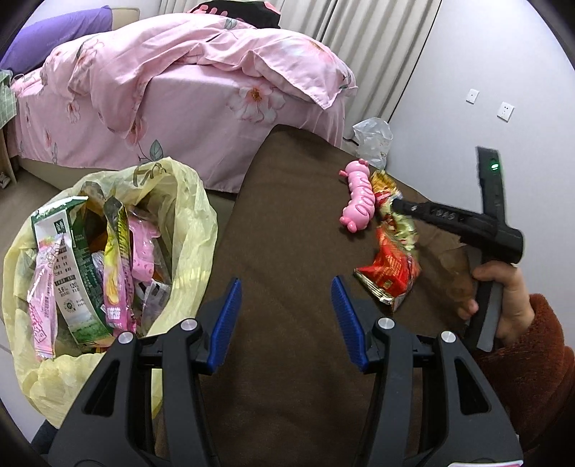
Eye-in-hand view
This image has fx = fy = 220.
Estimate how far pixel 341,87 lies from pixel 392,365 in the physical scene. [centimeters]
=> about 44.5 centimeters
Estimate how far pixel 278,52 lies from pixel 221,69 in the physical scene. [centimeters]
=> about 12.9 centimeters
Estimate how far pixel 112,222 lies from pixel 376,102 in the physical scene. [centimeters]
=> about 225.3 centimeters
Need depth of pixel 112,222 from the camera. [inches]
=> about 5.4 inches
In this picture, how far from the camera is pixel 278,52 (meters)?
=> about 0.292 meters
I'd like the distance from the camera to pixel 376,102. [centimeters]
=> about 173.8 centimeters
